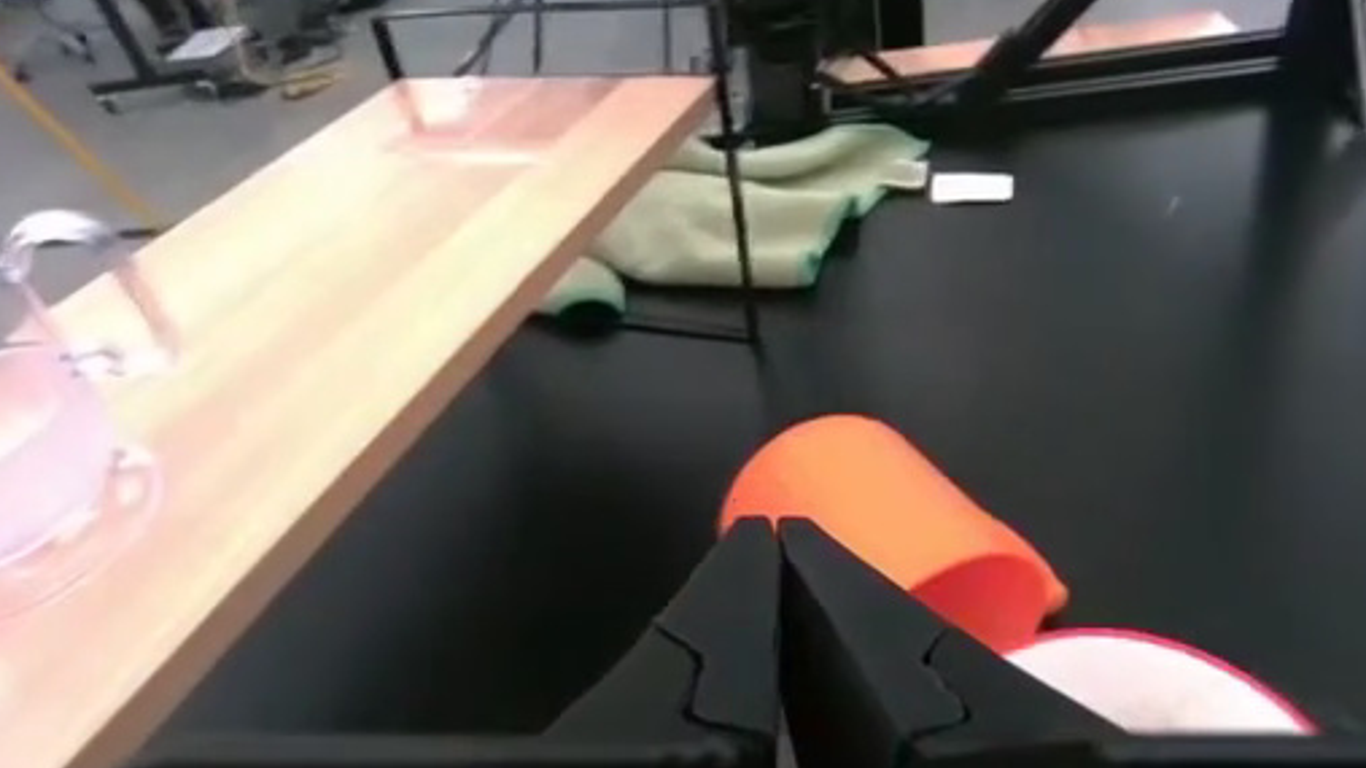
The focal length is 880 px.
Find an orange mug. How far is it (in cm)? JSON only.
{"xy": [836, 472], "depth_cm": 29.1}
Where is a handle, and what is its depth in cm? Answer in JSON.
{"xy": [47, 227], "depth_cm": 22.5}
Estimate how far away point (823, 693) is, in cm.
8.0
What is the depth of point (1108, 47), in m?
0.689
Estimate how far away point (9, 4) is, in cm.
459.5
